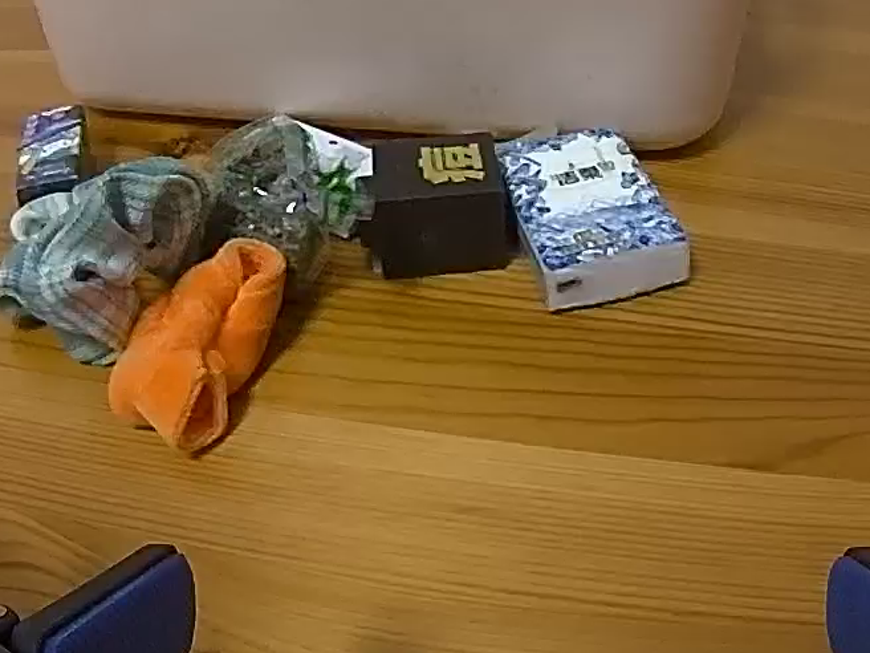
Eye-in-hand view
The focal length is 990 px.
How much is the width of the black box located at [435, 206]? Tell me briefly.

Best guess: 42 mm.

Roughly how far is the orange cloth located at [200, 345] from the green-grey striped cloth located at [101, 246] in the actual scene? Tell me briefly.

I'd say 41 mm.

Between the green-grey striped cloth located at [101, 246] and the blue-and-white patterned box located at [594, 219], what's closest to the camera? Tell me briefly.

the green-grey striped cloth

Which sits in front relative to the camera, the purple small box located at [51, 149] or the wooden table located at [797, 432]? Tell me briefly.

The closer one is the wooden table.

